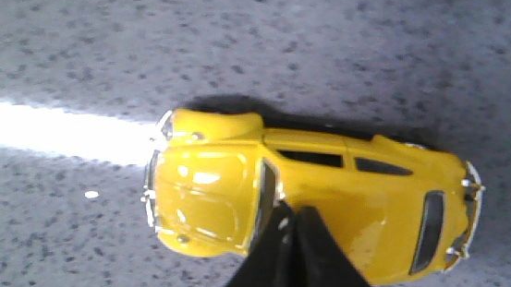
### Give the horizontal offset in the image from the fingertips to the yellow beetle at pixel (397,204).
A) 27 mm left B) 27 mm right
B

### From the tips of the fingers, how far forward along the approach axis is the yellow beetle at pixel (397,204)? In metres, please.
0.011 m.

